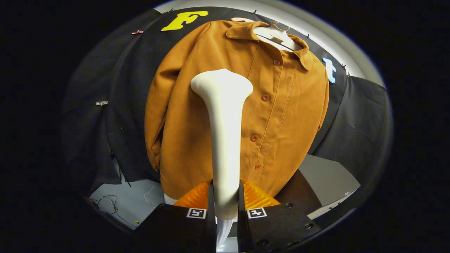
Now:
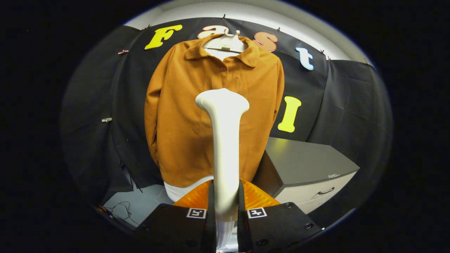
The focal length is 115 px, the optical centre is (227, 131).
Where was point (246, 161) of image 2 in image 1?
[276, 179]
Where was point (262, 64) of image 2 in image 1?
[314, 70]
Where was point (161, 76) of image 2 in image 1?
[184, 52]
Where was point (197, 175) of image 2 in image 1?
hidden
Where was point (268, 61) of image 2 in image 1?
[319, 68]
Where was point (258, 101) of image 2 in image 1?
[306, 112]
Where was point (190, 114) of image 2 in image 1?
hidden
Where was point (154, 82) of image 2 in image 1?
[171, 59]
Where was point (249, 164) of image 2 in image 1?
[278, 183]
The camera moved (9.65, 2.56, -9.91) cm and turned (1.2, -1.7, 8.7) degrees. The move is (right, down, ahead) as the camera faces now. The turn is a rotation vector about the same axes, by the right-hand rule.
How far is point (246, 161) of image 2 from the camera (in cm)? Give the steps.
Same point in image 1: (276, 179)
Lens distortion: too large to triangulate
Depth by eye ≈ 35.9 cm
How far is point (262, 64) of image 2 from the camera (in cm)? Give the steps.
Same point in image 1: (314, 70)
Lens distortion: too large to triangulate
Depth by eye ≈ 29.2 cm
